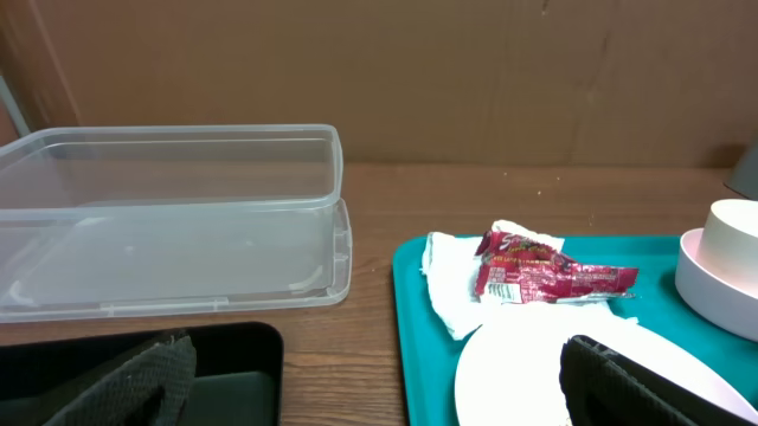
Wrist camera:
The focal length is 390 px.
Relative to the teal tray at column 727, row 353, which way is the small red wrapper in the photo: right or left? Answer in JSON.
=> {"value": "left"}
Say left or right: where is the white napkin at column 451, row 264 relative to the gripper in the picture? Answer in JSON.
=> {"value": "right"}
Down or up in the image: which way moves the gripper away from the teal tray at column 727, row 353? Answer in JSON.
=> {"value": "up"}
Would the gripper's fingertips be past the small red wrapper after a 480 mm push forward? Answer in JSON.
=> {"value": true}
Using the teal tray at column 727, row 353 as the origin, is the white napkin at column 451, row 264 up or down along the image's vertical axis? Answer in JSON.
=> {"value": "up"}
